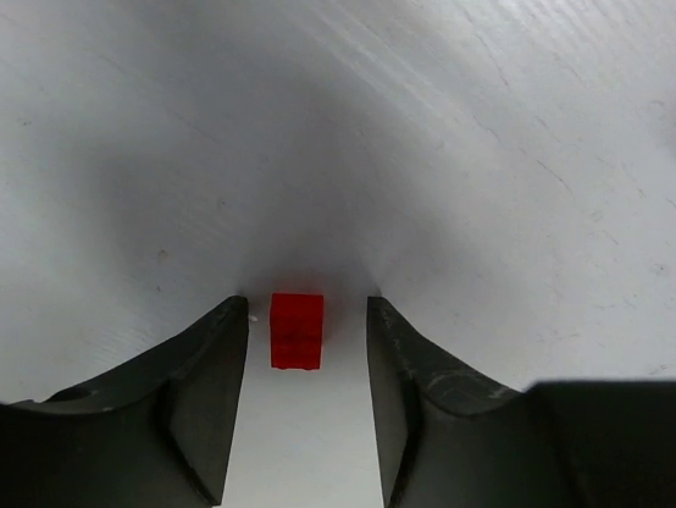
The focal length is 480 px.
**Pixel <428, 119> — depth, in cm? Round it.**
approx. 11 cm

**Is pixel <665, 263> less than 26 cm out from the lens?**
yep

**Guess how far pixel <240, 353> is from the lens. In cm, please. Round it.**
approx. 14 cm

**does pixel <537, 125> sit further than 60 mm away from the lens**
yep

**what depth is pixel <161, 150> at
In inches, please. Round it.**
approx. 5 in

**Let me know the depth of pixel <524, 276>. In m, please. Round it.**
approx. 0.14 m

